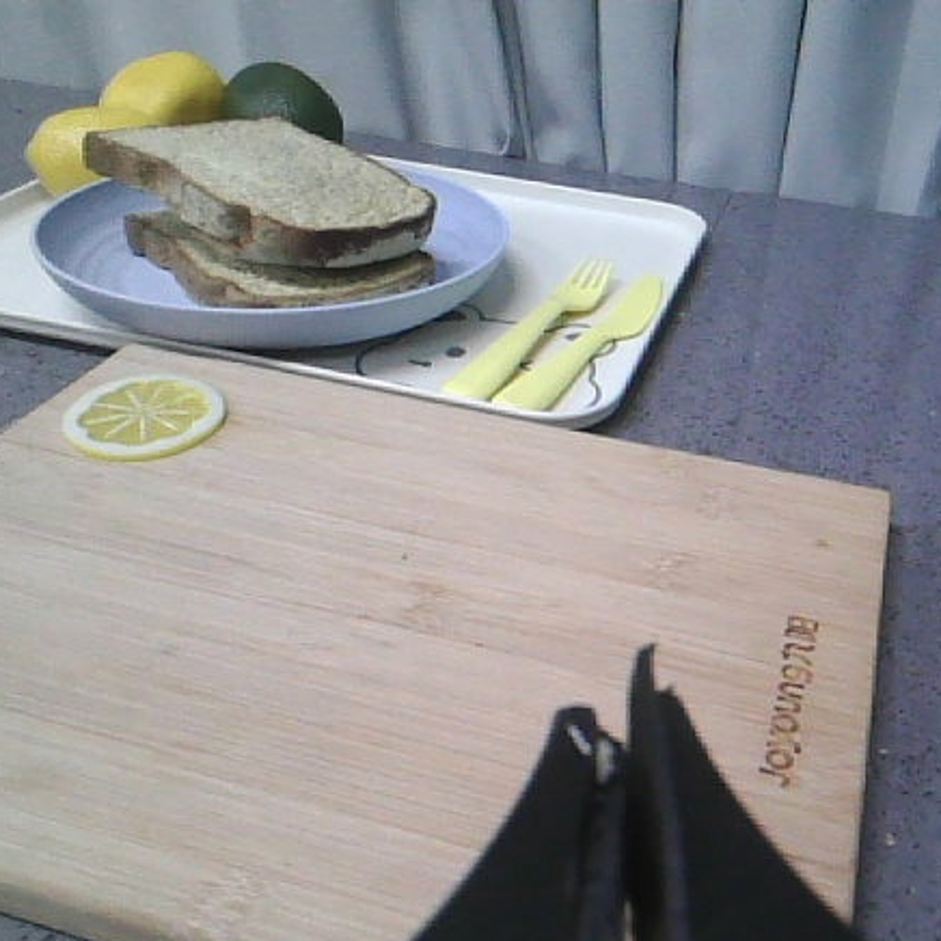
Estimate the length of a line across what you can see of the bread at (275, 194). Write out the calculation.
True span: about 14.7 cm
Edge pixels: (121, 130), (410, 251)
Span in the image = sqrt((410 - 121)^2 + (251 - 130)^2) = 313 px
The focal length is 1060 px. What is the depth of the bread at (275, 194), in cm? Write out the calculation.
Depth = focal length * true span / span in the image = 1060 * 14.7 / 313 = 49.8 cm
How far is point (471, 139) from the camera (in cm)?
76.0
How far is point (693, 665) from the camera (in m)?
0.325
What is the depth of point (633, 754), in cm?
9.9
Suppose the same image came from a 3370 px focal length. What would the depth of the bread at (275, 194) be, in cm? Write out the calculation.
Depth = focal length * true span / span in the image = 3370 * 14.7 / 313 = 158.3 cm
